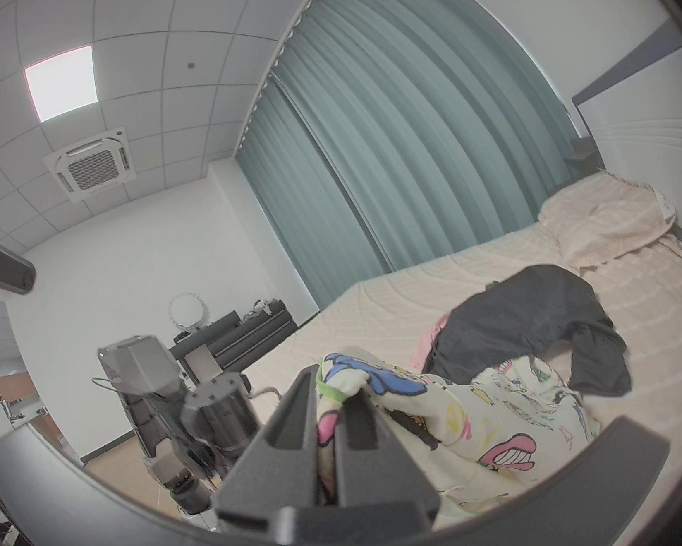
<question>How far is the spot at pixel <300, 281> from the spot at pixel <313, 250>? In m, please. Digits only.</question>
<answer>0.71</answer>
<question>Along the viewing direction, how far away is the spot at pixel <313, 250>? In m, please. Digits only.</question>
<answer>2.67</answer>
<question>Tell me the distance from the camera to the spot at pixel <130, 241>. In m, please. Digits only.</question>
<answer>2.13</answer>
